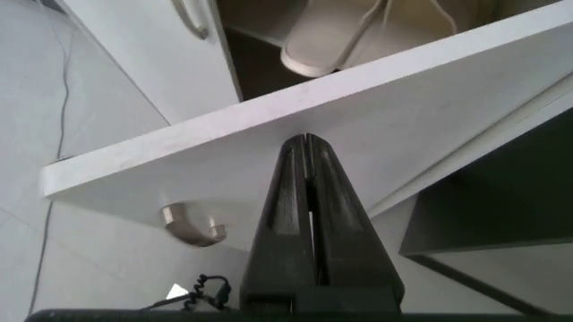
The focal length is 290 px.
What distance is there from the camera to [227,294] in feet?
2.810

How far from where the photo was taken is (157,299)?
0.872 metres

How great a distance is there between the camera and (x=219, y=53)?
0.347 meters

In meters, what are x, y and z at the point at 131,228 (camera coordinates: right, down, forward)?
(-0.498, 0.224, 0.954)

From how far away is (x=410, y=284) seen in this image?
2.812ft

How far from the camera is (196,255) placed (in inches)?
36.20

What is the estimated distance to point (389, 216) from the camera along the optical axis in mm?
923

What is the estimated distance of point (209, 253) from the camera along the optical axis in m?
0.922

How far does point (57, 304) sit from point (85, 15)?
0.868m

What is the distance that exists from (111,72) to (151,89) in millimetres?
694

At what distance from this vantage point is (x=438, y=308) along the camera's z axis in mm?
832

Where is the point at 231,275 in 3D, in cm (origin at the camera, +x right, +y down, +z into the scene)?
(-16.1, 35.7, 89.9)

